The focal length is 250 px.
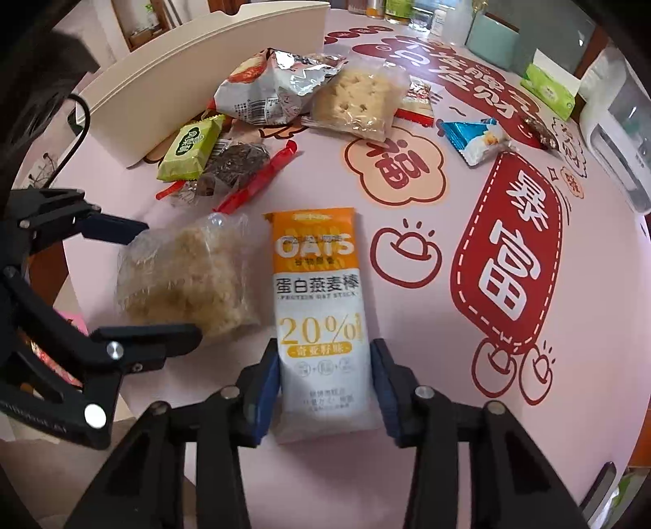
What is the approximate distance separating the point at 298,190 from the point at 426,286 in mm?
101

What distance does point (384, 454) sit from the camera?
108mm

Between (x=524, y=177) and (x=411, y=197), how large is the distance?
145 millimetres

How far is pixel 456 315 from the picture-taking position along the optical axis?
0.13 m

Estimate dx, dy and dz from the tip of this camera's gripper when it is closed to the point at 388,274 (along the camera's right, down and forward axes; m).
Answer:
(0.034, -0.040, 0.010)

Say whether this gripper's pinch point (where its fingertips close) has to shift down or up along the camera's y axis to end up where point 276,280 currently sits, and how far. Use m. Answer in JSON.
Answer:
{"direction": "up", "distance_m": 0.036}

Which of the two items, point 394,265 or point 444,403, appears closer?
point 444,403

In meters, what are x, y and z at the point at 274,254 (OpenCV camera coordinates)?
(-0.025, -0.012, 0.118)

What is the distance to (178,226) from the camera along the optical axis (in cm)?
15.0

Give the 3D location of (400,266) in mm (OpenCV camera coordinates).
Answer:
(43, -8, 141)

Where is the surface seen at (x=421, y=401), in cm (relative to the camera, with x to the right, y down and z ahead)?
(3.1, 3.9, 7.0)

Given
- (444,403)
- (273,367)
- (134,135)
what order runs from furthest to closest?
1. (134,135)
2. (273,367)
3. (444,403)

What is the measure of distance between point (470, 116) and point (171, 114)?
12.21 inches

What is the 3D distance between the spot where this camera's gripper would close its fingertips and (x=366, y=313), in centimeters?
2.8

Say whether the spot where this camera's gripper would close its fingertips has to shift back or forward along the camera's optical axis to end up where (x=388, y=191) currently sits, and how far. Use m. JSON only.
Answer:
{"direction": "forward", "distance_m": 0.029}

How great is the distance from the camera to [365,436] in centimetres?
11.1

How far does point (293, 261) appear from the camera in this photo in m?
0.12

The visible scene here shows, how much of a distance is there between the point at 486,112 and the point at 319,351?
0.33 meters

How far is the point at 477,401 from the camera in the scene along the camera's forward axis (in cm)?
11.5

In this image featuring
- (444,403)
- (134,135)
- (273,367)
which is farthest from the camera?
(134,135)

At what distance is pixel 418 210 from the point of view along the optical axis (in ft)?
0.50

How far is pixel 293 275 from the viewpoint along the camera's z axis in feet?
0.38

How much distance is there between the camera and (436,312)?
13.2 cm

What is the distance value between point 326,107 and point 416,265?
0.441ft

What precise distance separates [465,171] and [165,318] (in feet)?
0.76

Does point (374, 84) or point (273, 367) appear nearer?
point (273, 367)

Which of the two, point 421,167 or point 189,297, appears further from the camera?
point 421,167
